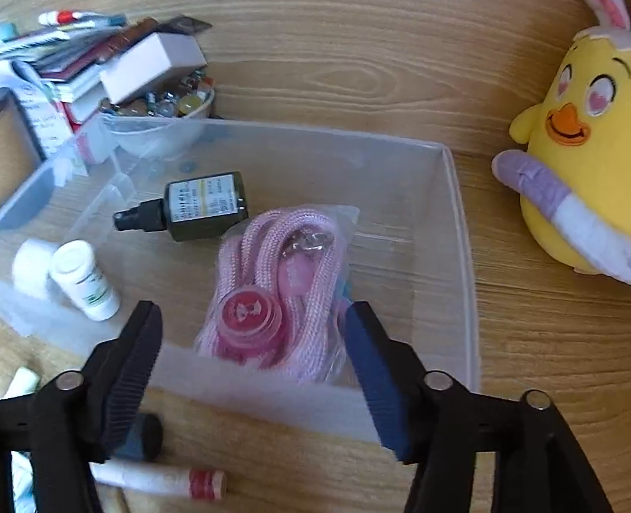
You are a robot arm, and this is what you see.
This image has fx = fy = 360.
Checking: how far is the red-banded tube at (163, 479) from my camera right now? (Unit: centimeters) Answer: 13.7
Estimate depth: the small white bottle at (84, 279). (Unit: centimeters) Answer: 16.6
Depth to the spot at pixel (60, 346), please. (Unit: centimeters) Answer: 18.4
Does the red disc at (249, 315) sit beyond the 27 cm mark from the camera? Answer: no
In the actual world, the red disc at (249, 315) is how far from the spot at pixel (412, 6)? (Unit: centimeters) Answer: 26.4
